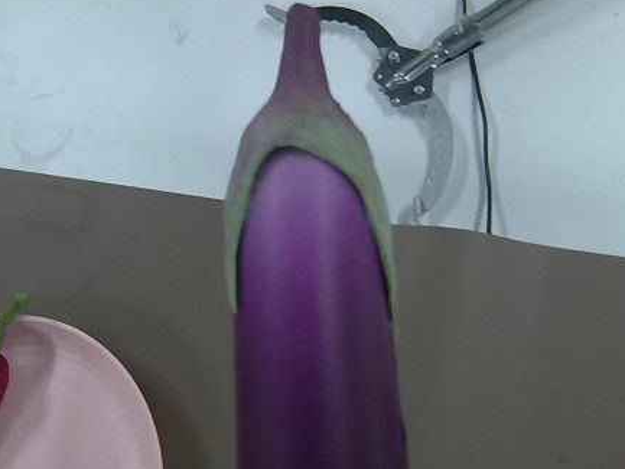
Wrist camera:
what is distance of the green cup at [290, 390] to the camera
Not visible

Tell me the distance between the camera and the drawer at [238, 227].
Not found

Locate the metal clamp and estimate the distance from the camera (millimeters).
[430, 65], 536 millimeters

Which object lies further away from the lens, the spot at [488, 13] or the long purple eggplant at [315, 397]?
The spot at [488, 13]

